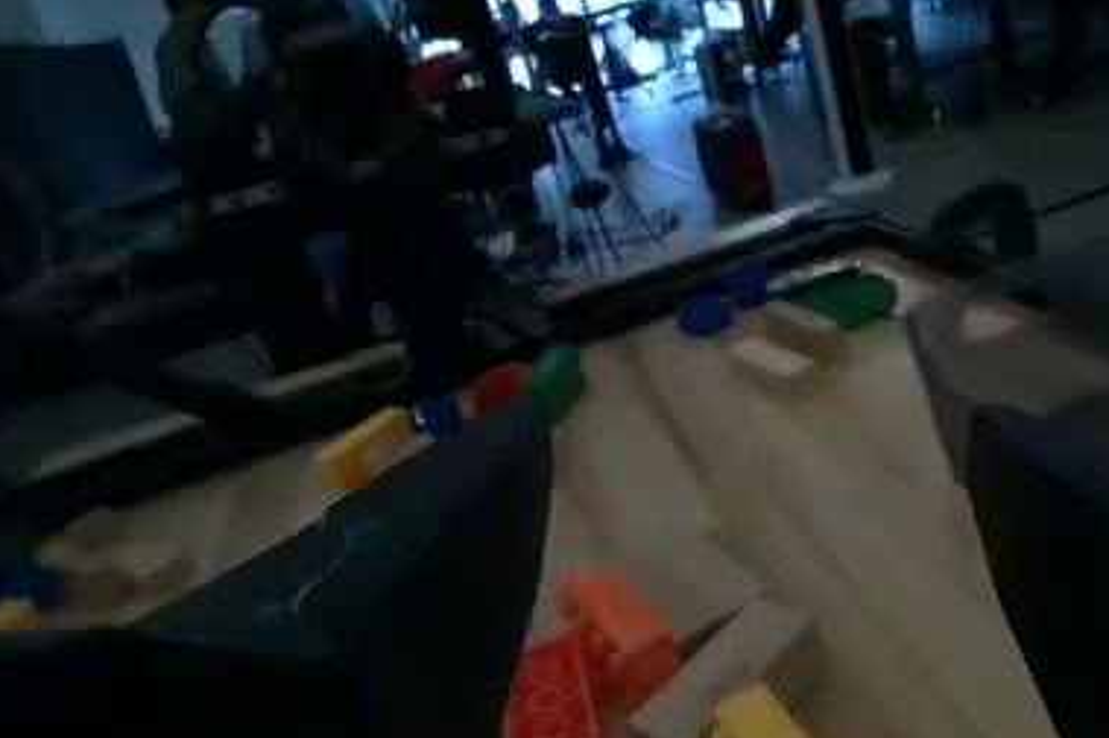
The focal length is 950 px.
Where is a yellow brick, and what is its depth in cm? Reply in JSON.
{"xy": [384, 429], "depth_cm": 62.2}
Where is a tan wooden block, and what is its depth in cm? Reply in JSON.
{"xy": [762, 651], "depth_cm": 34.9}
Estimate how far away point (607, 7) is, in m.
4.694
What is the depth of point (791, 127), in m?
4.445
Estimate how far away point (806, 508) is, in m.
0.469
